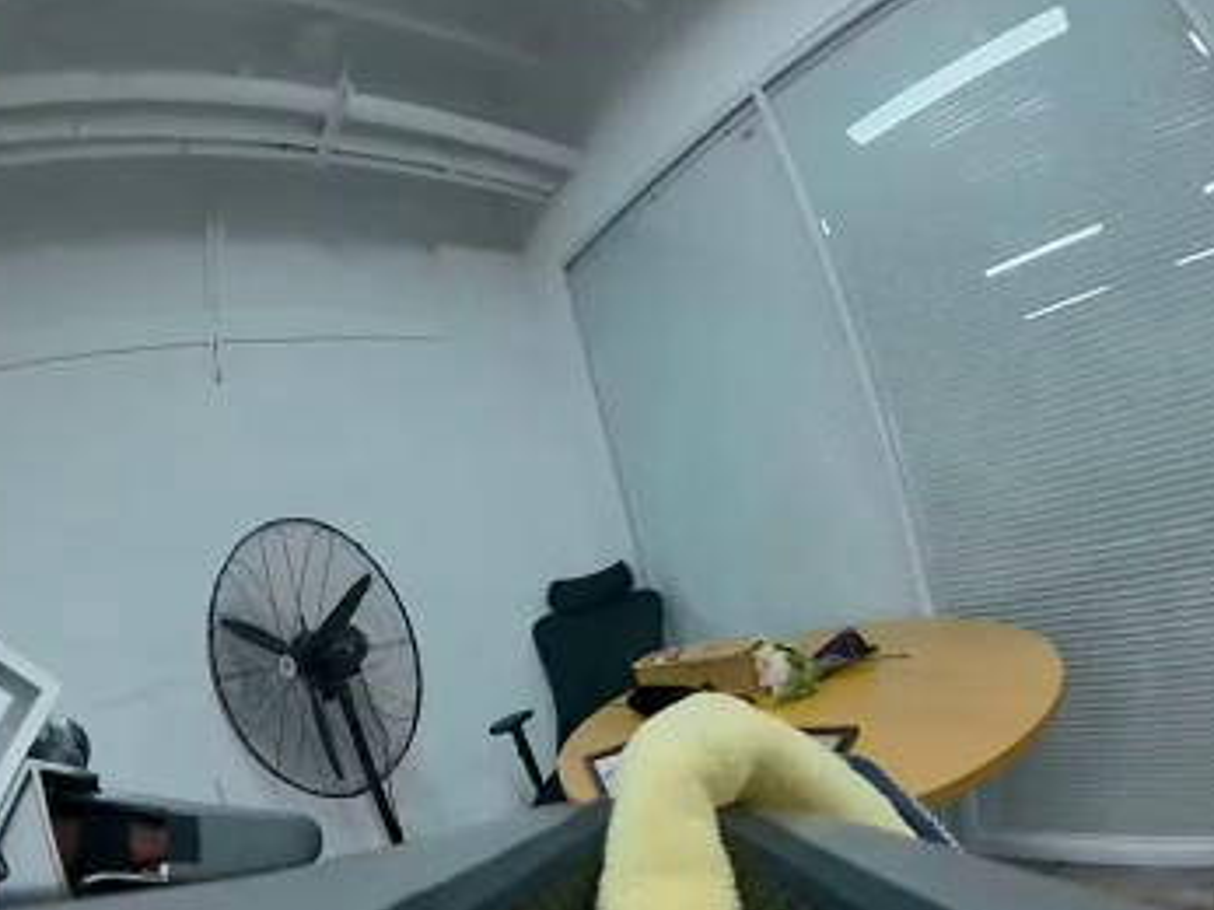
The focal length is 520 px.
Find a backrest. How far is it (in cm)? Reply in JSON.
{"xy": [603, 621], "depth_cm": 191.2}
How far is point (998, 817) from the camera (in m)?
1.21
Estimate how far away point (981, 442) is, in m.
1.11
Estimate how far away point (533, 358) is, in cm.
207.5
